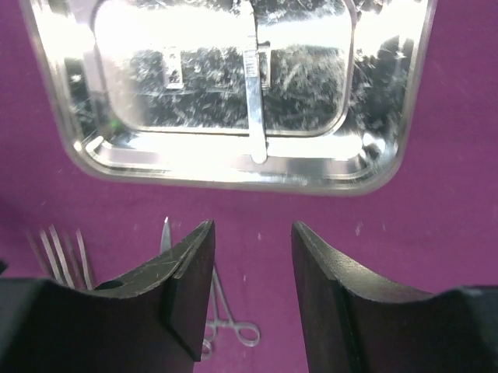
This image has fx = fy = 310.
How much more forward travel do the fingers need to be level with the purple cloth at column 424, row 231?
approximately 0.037m
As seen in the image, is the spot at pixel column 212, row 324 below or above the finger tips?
below
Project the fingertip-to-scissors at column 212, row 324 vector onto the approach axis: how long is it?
approximately 0.012m
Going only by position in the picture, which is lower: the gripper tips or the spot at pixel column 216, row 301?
the spot at pixel column 216, row 301
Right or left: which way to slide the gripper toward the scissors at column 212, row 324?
left
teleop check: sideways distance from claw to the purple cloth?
0.124m right
